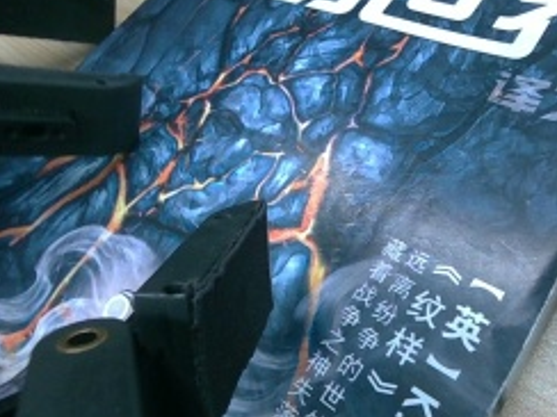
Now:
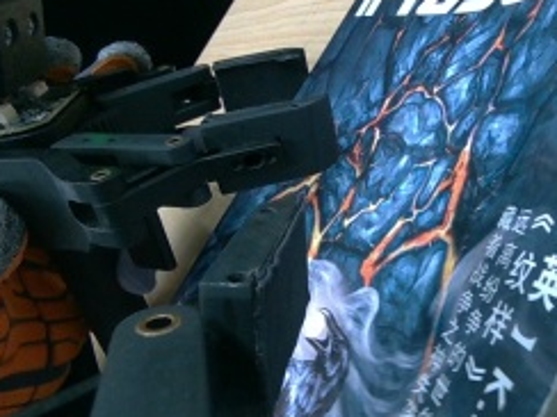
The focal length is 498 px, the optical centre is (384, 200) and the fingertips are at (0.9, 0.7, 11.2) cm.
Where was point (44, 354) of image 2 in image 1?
out of view
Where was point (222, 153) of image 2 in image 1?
out of view
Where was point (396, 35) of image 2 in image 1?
[237, 9]
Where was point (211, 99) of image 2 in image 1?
out of view
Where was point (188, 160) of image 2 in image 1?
out of view
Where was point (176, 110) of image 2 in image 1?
out of view
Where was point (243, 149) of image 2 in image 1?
[23, 116]
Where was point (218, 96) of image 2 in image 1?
out of view
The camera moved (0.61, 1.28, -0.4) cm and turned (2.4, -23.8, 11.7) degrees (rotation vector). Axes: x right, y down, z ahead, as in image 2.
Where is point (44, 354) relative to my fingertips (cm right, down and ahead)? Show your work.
Same point in image 1: out of view, so can't triangulate
Depth ≈ 18.7 cm
Right of the camera ≈ -12.9 cm
Down from the camera ≈ 5.9 cm
Offset = (right, down, depth) - fingertips = (-12.9, 5.9, 18.7) - (0.9, 0.7, 11.2) = (-13.8, 5.2, 7.5) cm
Is that point where the fingertips would close? no
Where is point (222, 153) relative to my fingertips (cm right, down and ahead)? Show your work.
Same point in image 1: out of view, so can't triangulate
Depth ≈ 14.6 cm
Right of the camera = (x - centre x) × depth / focal length = (222 - 384) × 14.6 / 498 = -4.7 cm
Down from the camera = (y - centre y) × depth / focal length = (153 - 200) × 14.6 / 498 = -1.4 cm
Offset = (right, down, depth) - fingertips = (-4.7, -1.4, 14.6) - (0.9, 0.7, 11.2) = (-5.6, -2.1, 3.4) cm
Is that point where the fingertips would close? no
